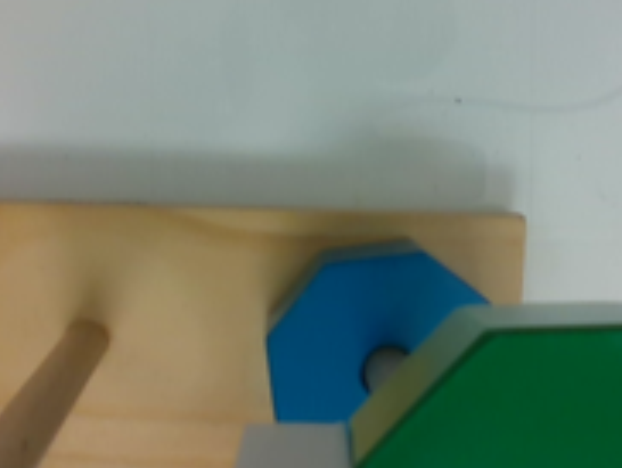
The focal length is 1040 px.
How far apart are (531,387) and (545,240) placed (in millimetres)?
256

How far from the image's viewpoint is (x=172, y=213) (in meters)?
0.331

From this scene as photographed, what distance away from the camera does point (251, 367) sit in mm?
339

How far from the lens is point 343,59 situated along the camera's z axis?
34.4 centimetres

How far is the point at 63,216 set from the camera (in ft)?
1.083

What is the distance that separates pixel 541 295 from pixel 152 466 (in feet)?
0.462

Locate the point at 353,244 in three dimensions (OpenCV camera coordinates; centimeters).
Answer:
(1.4, 0.3, 33.4)

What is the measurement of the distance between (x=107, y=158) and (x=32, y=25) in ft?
0.161

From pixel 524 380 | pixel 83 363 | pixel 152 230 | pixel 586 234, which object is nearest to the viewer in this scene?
pixel 524 380

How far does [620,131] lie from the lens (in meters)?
0.351

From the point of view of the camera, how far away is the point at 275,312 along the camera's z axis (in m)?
0.325

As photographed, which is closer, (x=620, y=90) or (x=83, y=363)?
(x=83, y=363)

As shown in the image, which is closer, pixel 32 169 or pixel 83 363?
pixel 83 363

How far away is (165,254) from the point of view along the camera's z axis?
1.093ft

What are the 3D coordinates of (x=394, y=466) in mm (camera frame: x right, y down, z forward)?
(8, 23, 107)

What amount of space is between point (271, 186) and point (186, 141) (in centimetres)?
3.2

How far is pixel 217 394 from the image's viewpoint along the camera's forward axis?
34.0 cm

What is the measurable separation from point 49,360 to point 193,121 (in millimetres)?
96

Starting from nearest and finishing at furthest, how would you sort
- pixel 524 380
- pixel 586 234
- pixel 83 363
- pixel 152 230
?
pixel 524 380
pixel 83 363
pixel 152 230
pixel 586 234

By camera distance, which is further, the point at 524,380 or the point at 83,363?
the point at 83,363

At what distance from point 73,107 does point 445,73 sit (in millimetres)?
123

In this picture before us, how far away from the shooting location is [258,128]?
13.64 inches

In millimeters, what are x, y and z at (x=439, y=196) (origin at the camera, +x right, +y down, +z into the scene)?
(43, -13, 352)
